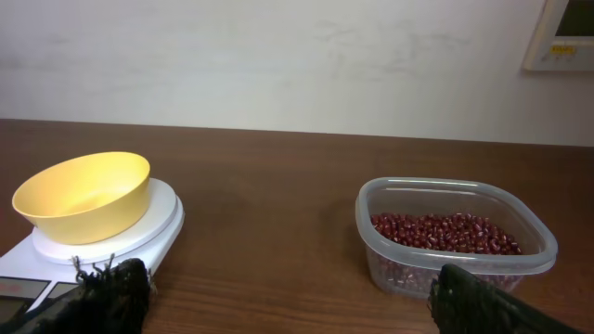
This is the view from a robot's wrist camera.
Q1. how far do I still have to push forward to be even with the scale seen at column 159, row 231
Use mm.
A1. About 187 millimetres

Q2. quick check: the scale seen at column 159, row 231 left or right of the tool tip
A2. Left

Q3. How far to the left or right of where the gripper is pointing is the container seen at column 390, row 269? Use mm.
A3. 84 millimetres right

Q4. Question for the scene: gripper goes 300 millimetres ahead in its facing direction — is the container seen at column 390, row 269 still beyond it? Return a boolean.
A4. False

Q5. how far ahead of the gripper tips is the bowl seen at column 83, row 194 along its axis
Use mm.
A5. About 228 millimetres

Q6. how far forward along the gripper's axis is the beans seen at column 445, row 231 relative to the finger tips
Use mm.
A6. About 172 millimetres

Q7. Where's the beans seen at column 445, row 231 relative to the claw, left or right?
A7. Right

